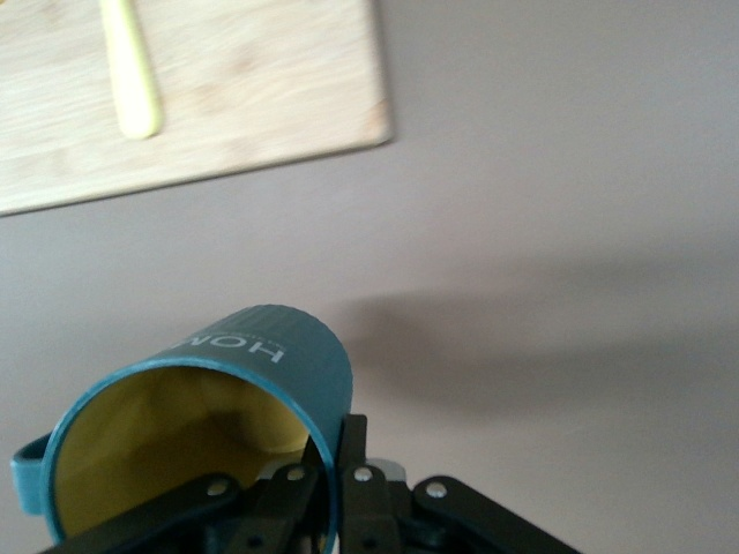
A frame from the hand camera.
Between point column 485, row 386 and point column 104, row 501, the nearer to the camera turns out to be point column 104, row 501.
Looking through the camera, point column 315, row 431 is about 12 centimeters away.
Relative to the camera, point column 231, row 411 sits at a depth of 21 centimeters.
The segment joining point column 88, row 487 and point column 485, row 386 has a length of 23 centimeters.
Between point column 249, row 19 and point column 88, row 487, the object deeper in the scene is point column 249, row 19.
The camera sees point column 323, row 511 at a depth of 13 centimeters.
